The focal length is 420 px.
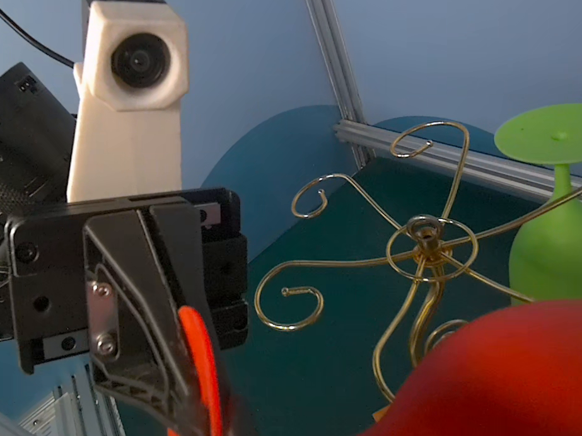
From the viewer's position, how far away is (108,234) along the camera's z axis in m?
0.146

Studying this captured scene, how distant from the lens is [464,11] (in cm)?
64.3

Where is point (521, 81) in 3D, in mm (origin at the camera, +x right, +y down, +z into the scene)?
(312, -182, 653)

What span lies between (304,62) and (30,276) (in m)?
0.796

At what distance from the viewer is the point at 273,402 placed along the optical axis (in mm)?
639

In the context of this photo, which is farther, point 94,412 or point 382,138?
point 382,138

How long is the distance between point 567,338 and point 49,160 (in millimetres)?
219

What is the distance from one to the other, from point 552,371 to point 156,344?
107mm

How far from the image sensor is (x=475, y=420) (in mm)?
125

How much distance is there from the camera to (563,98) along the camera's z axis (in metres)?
0.628

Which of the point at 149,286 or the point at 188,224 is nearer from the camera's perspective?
the point at 149,286

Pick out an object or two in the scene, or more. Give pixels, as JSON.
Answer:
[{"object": "wine glass rack", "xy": [425, 238]}, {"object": "green wine glass", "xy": [570, 251]}]

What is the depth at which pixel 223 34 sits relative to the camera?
29.51 inches

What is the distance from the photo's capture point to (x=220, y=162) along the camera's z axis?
831 mm

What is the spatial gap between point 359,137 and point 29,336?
0.832 m

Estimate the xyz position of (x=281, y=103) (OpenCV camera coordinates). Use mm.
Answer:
(-25, -223, 870)

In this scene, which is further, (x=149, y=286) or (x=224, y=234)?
(x=224, y=234)

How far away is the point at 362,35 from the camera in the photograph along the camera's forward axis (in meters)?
0.818
